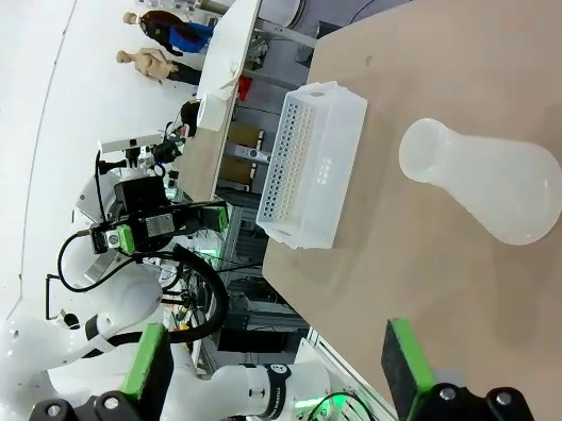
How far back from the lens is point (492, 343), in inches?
13.5 inches.
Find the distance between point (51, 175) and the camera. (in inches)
141.5 inches.
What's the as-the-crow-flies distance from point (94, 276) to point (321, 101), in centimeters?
53.3 centimeters.
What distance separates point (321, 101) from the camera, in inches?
29.6 inches.
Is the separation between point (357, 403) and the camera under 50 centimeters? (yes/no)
No.
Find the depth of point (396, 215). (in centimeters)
53.0 centimeters.
